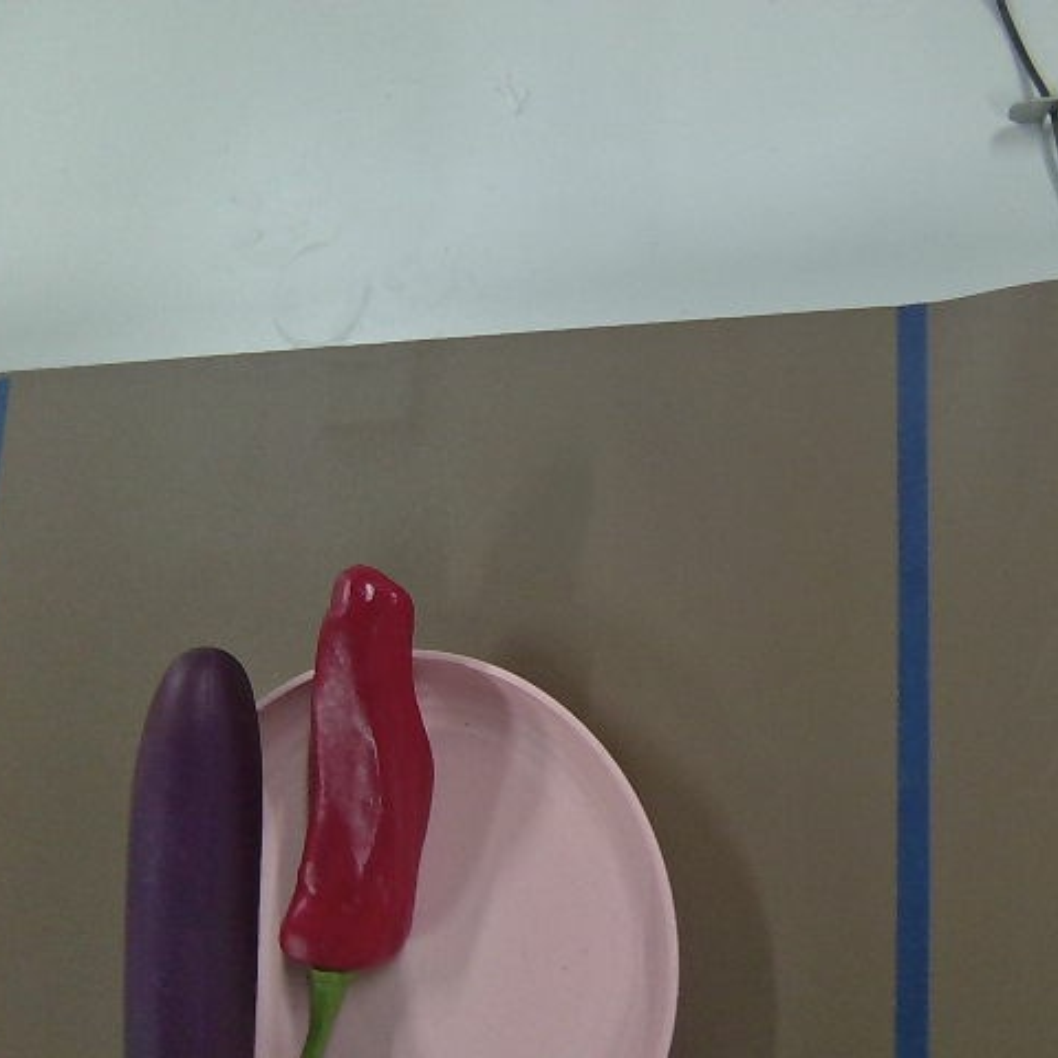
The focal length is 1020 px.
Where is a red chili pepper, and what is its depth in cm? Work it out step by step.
Location: (347, 924)
Opposite edges: (337, 1012), (392, 583)
Size in the image = sqrt((392 - 337)^2 + (1012 - 583)^2) = 433 px
Physical size ≈ 15.2 cm
Depth = focal length * physical size / size in the image = 1020 * 15.2 / 433 = 35.8 cm
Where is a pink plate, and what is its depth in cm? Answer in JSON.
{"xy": [541, 946], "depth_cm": 34.9}
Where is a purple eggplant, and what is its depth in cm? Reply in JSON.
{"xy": [195, 827], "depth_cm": 32.5}
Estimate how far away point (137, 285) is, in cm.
58.4
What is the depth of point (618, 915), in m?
0.343
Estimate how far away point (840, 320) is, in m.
0.365
